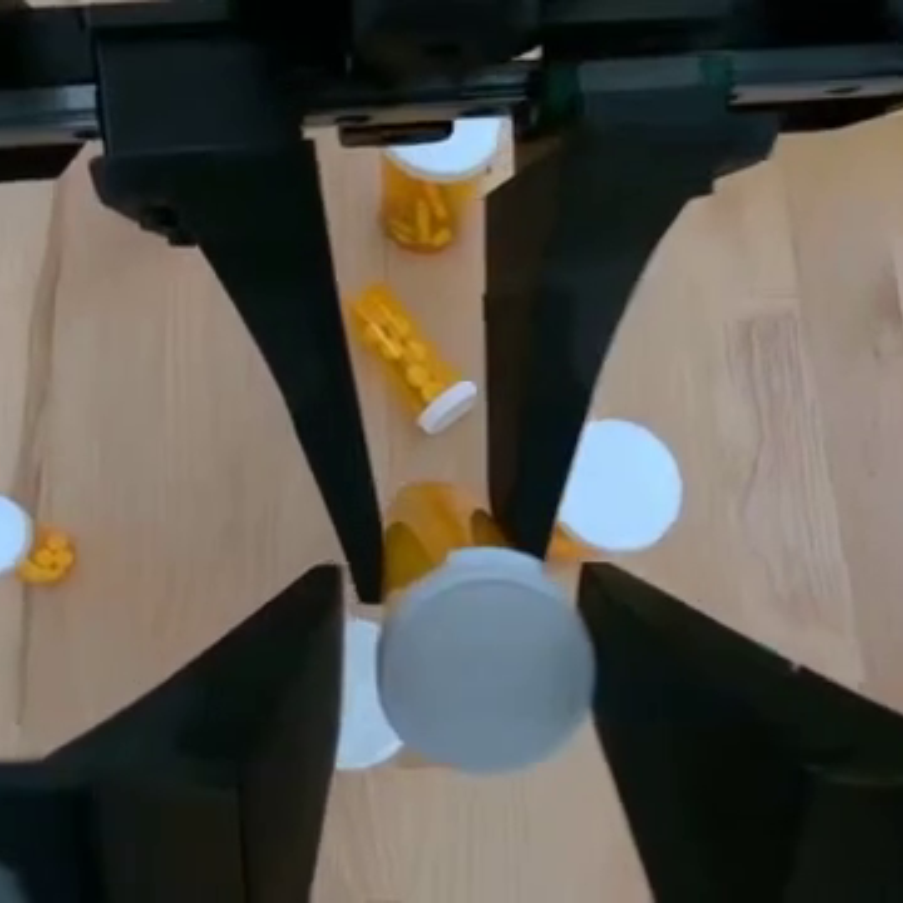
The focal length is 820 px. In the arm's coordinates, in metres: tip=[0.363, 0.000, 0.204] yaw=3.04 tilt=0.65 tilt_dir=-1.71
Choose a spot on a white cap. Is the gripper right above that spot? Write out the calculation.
White cap: at (485, 678)
Spot straight below the gripper: (457, 594)
Gap right in the picture: about 0.001 m
Gap up in the picture: about -0.012 m
Picture right, in the arm's axes = (cos(yaw), sin(yaw)) = (cos(3.04), sin(3.04)) = (-0.995, 0.101)
Picture up, in the arm's axes = (-sin(yaw), cos(yaw)) = (-0.101, -0.995)
Move = gap right * picture right + gap up * picture up = 0.001 * (-0.995, 0.101) + (-0.012) * (-0.101, -0.995) = (0.000, 0.012) m
Goal = tip + move = (0.363, 0.000) + (0.000, 0.012) = (0.363, 0.012) m
Length of the move = sqrt(0.000^2 + 0.012^2) = 0.012 m
Lined up (within 0.02 m)? 0.012 < 0.02, so yes
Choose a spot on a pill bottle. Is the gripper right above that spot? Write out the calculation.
Pill bottle: at (430, 171)
Spot straight below the gripper: (457, 594)
Gap right in the picture: about 0.013 m (measured in the arm's xy plane; from this camera angle, the point appears left of the landing spot)
Gap up in the picture: about 0.170 m
Picture right, in the arm's axes = (cos(yaw), sin(yaw)) = (cos(3.04), sin(3.04)) = (-0.995, 0.101)
Picture up, in the arm's axes = (-sin(yaw), cos(yaw)) = (-0.101, -0.995)
Move = gap right * picture right + gap up * picture up = 0.013 * (-0.995, 0.101) + 0.170 * (-0.101, -0.995) = (-0.030, -0.168) m
Goal = tip + move = (0.363, 0.000) + (-0.030, -0.168) = (0.333, -0.168) m
Length of the move = sqrt((-0.030)^2 + (-0.168)^2) = 0.171 m
Lined up (within 0.02 m)? 0.171 >= 0.02, so no
